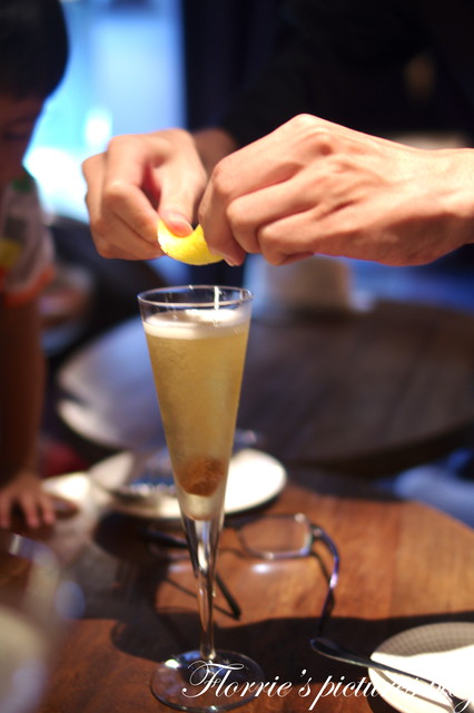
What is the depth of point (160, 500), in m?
0.79
